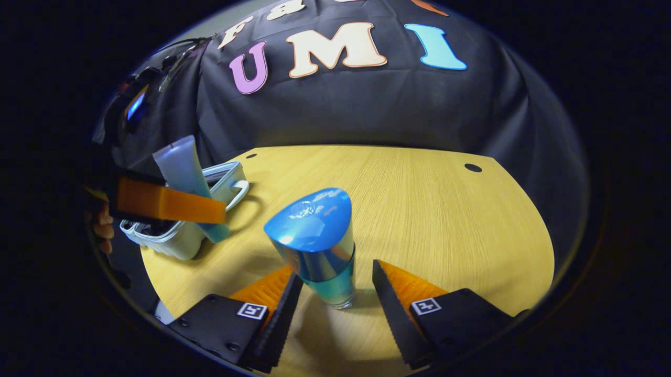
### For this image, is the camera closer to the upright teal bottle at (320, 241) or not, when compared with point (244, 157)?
yes

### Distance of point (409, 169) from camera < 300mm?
no

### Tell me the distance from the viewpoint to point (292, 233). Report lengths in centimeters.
6.8cm, roughly.

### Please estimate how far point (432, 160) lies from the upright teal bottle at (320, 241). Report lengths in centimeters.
Roughly 48.6cm in a straight line.

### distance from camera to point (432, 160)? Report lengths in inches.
Point (432, 160) sits about 16.9in away.

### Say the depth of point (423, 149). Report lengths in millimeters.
Depth: 517mm.

